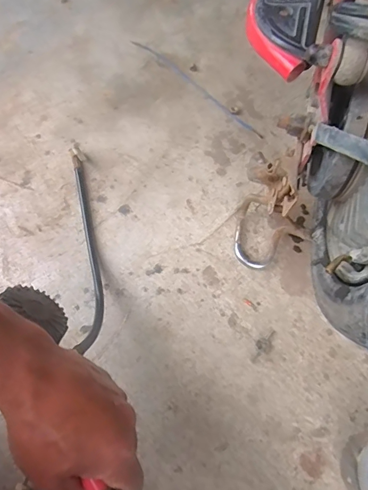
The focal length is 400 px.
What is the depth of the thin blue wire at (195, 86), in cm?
67.7
